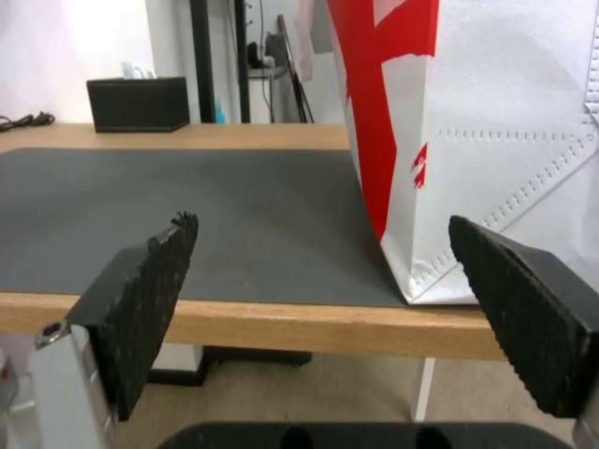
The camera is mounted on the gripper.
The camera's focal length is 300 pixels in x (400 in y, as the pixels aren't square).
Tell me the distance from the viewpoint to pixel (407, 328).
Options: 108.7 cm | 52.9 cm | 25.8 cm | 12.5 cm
25.8 cm
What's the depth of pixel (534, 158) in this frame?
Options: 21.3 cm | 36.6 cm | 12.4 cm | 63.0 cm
21.3 cm
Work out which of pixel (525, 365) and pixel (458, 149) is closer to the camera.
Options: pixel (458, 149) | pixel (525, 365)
pixel (525, 365)
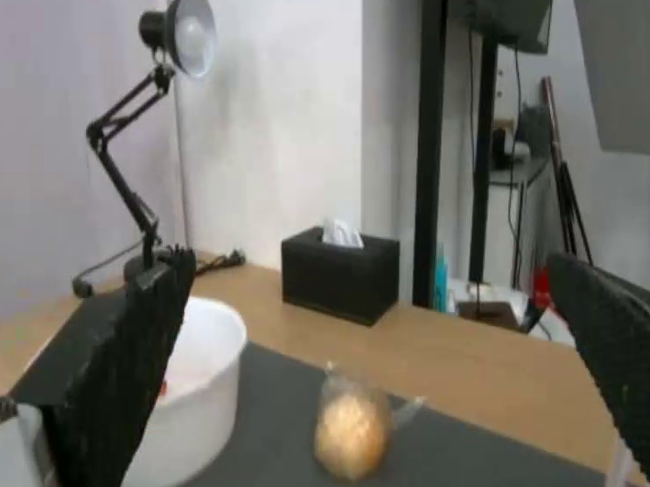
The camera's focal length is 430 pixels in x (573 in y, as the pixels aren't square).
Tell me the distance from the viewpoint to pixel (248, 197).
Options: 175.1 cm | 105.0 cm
105.0 cm
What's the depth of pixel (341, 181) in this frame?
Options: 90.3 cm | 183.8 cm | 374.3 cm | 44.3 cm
90.3 cm
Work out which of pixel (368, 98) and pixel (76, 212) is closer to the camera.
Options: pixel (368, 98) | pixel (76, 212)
pixel (368, 98)
